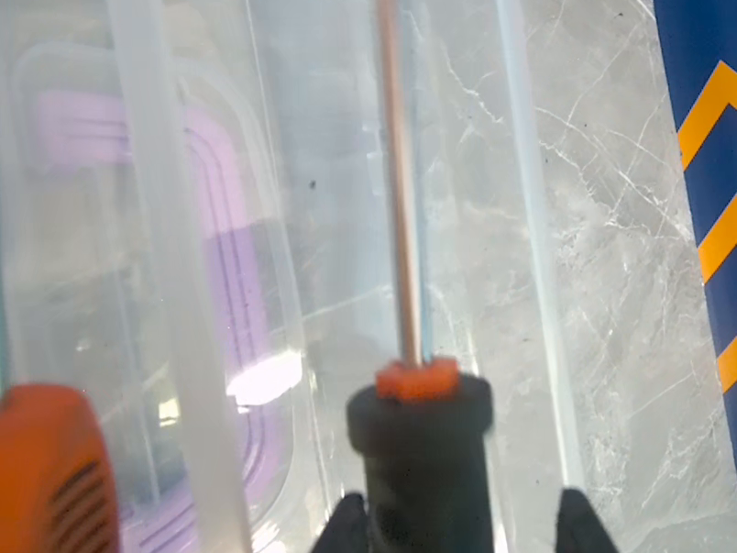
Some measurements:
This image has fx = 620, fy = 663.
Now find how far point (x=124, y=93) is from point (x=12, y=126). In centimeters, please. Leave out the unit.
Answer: 3.0
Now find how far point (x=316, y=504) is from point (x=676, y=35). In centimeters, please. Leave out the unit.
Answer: 36.5
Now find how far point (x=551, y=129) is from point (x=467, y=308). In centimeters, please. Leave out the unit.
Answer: 9.5
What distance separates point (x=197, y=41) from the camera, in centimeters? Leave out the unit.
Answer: 20.5
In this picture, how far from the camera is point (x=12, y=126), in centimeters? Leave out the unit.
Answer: 18.4
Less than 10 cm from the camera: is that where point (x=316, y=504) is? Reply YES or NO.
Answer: NO.
